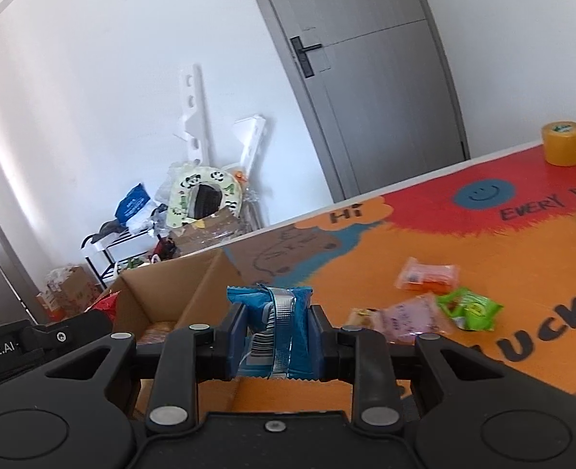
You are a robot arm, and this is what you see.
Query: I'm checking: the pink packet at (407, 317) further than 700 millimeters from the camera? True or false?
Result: false
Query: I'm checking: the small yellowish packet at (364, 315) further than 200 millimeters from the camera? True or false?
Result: true
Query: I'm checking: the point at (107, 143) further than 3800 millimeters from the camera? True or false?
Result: false
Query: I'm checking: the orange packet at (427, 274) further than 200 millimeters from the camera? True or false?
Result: true
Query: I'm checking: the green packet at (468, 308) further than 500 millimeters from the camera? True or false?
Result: false
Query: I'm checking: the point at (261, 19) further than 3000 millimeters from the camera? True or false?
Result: false
